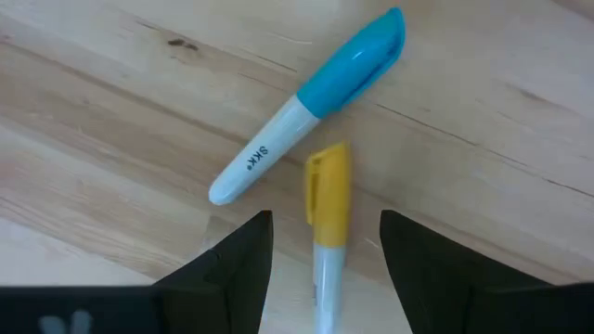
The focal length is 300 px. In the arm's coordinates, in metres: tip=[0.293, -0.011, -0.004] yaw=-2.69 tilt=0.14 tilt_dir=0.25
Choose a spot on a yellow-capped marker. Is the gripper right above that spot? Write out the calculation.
Yellow-capped marker: at (327, 218)
Going straight down, the gripper lands at: (327, 215)
Error right in the image ≈ 0.000 m
Error up in the image ≈ -0.001 m
Image right, in the arm's axes = (cos(yaw), sin(yaw)) = (cos(-2.69), sin(-2.69)) = (-0.900, -0.436)
Image up, in the arm's axes = (-sin(yaw), cos(yaw)) = (0.436, -0.900)
Move = error right × image right + error up × image up = 0.000 × (-0.900, -0.436) + (-0.001) × (0.436, -0.900) = (0.000, 0.001) m
New position = tip + move = (0.293, -0.011) + (0.000, 0.001) = (0.293, -0.010) m
Length of the move = √(0.000² + 0.001²) = 0.001 m
Lined up (within 0.02 m)? 0.001 < 0.02, so yes
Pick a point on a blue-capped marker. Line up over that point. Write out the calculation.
Blue-capped marker: at (311, 103)
Going straight down, the gripper lands at: (327, 215)
Error right in the image ≈ -0.006 m
Error up in the image ≈ 0.042 m
Image right, in the arm's axes = (cos(yaw), sin(yaw)) = (cos(-2.69), sin(-2.69)) = (-0.900, -0.436)
Image up, in the arm's axes = (-sin(yaw), cos(yaw)) = (0.436, -0.900)
Move = error right × image right + error up × image up = -0.006 × (-0.900, -0.436) + 0.042 × (0.436, -0.900) = (0.024, -0.035) m
New position = tip + move = (0.293, -0.011) + (0.024, -0.035) = (0.317, -0.046) m
Length of the move = √(0.024² + (-0.035)²) = 0.042 m
Already lined up (within 0.02 m)? 0.042 ≥ 0.02, so no
